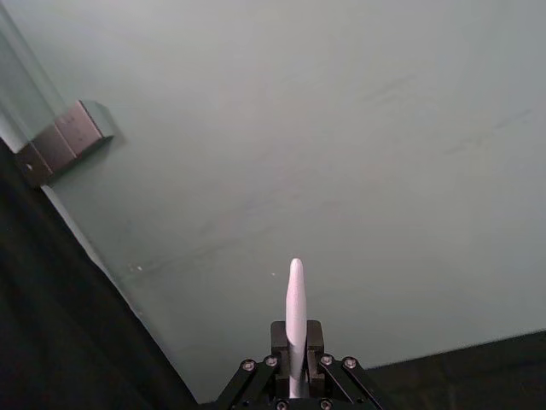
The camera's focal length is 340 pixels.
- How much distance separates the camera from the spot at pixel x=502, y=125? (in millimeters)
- 560 mm.
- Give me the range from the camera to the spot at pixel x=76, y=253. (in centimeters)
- It's roughly 82.9 cm from the lens.
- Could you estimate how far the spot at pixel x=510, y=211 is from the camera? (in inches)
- About 23.5 in.
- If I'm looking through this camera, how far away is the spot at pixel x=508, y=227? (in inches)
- That's 23.9 in.
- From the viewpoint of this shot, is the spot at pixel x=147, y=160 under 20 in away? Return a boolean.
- False
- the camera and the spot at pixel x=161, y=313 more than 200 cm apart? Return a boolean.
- False
